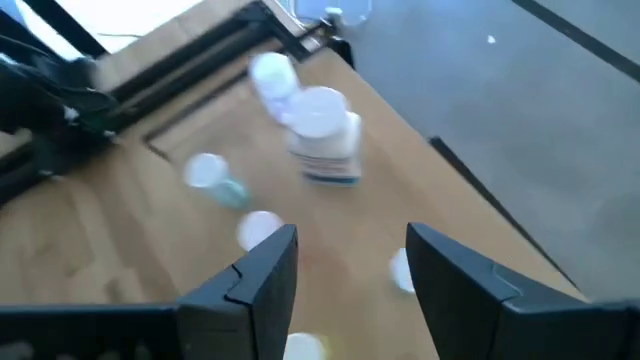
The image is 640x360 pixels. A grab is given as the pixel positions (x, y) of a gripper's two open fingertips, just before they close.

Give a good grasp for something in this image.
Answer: [[279, 133], [370, 139]]

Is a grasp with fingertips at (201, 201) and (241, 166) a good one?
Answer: Yes

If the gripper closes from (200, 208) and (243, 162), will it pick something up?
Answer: Yes

